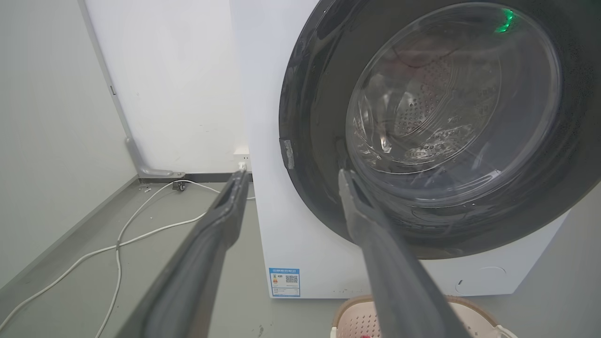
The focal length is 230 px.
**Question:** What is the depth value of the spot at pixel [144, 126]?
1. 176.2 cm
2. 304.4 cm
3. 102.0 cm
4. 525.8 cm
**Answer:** 3.

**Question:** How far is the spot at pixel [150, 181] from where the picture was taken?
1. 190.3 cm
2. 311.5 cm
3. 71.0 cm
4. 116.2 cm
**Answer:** 4.

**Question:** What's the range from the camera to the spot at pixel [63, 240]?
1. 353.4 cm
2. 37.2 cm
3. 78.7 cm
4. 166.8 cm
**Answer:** 3.

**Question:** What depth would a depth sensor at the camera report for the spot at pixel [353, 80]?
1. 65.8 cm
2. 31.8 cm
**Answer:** 2.

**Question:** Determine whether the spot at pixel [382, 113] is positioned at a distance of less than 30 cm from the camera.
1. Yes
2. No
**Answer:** 2.

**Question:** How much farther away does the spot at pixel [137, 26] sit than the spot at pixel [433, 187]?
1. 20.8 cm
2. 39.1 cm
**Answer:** 2.

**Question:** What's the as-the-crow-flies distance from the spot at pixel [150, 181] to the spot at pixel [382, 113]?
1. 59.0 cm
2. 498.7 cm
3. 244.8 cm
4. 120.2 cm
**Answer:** 4.

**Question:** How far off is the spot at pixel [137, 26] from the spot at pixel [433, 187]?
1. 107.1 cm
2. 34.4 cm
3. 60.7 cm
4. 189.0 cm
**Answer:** 1.

